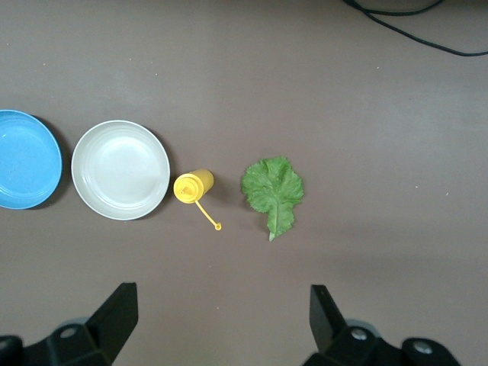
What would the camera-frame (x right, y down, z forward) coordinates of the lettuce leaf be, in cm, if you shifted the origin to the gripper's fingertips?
(6.5, -5.0, 42.3)
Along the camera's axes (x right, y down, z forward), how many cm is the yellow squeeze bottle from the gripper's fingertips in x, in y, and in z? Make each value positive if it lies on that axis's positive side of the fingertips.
(-7.2, -5.7, 28.8)
